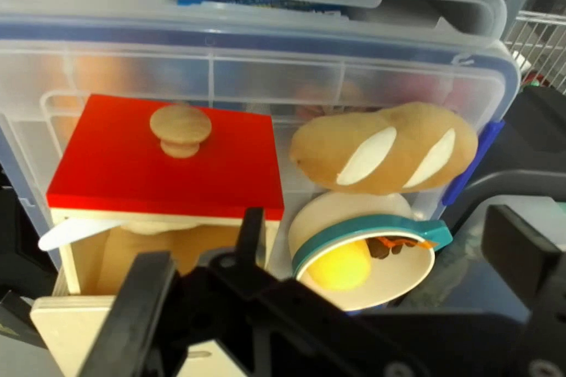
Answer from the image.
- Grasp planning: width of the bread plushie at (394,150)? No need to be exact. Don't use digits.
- six centimetres
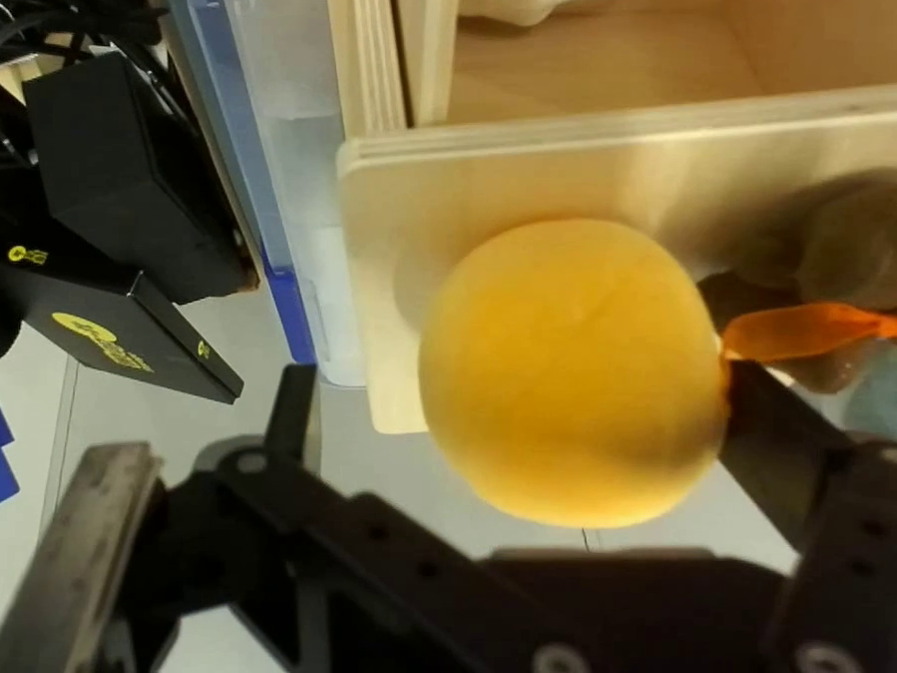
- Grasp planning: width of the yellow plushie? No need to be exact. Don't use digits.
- six centimetres
